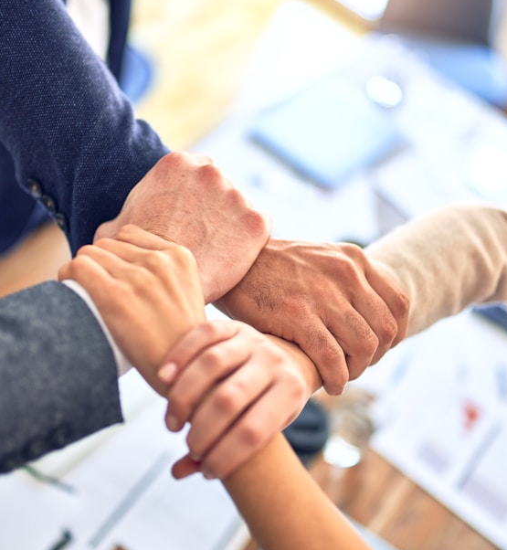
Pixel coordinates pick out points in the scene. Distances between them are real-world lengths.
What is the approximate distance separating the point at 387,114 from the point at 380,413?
0.82 meters

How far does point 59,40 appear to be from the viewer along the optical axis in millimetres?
777

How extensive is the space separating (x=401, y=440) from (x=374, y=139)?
0.73 m

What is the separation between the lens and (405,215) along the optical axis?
1397 mm

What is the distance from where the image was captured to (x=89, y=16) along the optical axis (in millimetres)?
1313

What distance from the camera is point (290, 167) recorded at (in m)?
1.42

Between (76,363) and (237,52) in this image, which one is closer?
(76,363)

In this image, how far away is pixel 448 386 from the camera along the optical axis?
1244mm

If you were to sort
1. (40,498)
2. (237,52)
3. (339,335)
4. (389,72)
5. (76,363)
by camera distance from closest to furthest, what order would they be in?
1. (76,363)
2. (339,335)
3. (40,498)
4. (389,72)
5. (237,52)

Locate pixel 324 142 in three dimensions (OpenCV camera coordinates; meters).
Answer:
(0.17, -0.31, 1.46)

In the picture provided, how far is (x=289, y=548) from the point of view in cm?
58

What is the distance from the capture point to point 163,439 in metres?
1.05

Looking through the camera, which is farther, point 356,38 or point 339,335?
point 356,38

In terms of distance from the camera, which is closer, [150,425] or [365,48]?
[150,425]

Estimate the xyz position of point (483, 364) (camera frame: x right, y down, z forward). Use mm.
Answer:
(472, 183, 1278)

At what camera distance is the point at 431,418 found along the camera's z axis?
1.20m

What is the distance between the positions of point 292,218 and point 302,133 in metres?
0.25

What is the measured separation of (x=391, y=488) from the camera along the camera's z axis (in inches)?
42.6

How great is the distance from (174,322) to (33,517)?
19.2 inches

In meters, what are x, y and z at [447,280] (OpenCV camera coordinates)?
(0.27, 0.01, 0.87)

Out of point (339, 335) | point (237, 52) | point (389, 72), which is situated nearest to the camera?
point (339, 335)

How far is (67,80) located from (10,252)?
1.39 metres

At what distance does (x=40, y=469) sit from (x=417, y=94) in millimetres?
1357
